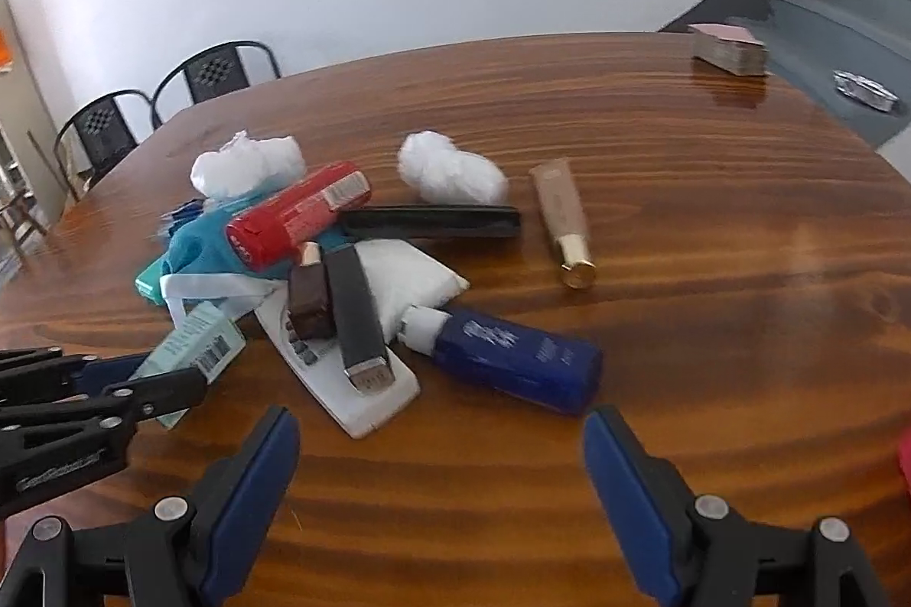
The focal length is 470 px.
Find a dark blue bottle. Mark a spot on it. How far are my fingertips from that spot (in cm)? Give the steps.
Where the fingertips would meet: pixel (443, 419), depth ≈ 12.9 cm
Dark blue bottle: pixel (518, 360), depth ≈ 18.1 cm
Ahead = object depth − fingertip depth = 18.1 − 12.9 = 5.2 cm
Right of the fingertips ≈ 3.0 cm
Down from the fingertips ≈ -0.9 cm
Distance = √(ahead² + right² + down²) = √(5.2² + 3.0² + (-0.9)²) = 6.1 cm
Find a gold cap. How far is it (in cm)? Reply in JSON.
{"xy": [578, 267], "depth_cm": 22.5}
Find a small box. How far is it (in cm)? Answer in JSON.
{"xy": [729, 50], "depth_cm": 43.5}
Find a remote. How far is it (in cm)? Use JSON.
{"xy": [366, 403], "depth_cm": 18.5}
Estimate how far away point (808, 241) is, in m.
0.23
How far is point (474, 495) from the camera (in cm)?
16.3
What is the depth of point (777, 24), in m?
1.28
